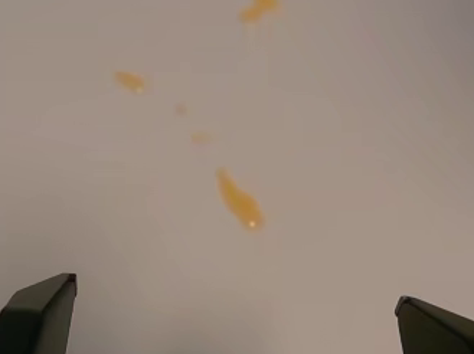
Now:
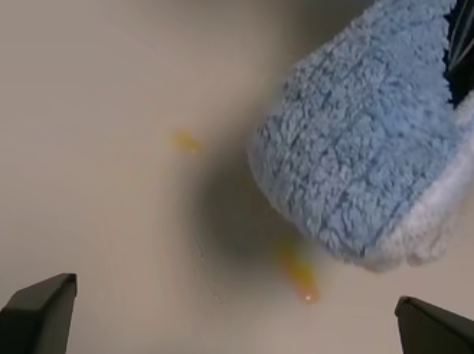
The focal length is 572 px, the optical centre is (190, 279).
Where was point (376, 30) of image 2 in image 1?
moved
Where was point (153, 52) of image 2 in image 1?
[100, 16]
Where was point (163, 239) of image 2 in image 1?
[112, 199]
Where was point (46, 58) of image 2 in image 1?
out of view
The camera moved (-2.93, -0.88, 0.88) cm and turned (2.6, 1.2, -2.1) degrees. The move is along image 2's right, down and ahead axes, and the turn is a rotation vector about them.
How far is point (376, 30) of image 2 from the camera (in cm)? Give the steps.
In image 1: it moved, so can't triangulate
Depth by eye ≈ 18.4 cm
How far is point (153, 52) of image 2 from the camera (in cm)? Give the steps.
In image 1: (100, 16)
Lens distortion: small
Corrected for the turn = (100, 16) rotated by (-2.6, -1.2, 2.1) degrees = (99, 43)
Shift in x = 99 - 153 = -54 px
Pixels from centre = 99 - 190 = -91 px
Depth = (focal length * move right - pixels from centre * move ahead) / shift = (572 * (-2.93) - (-91) * 0.88) / (-54) = (-1675.96 - (-80.08)) / (-54) = -1595.88 / (-54) = 29.6 cm
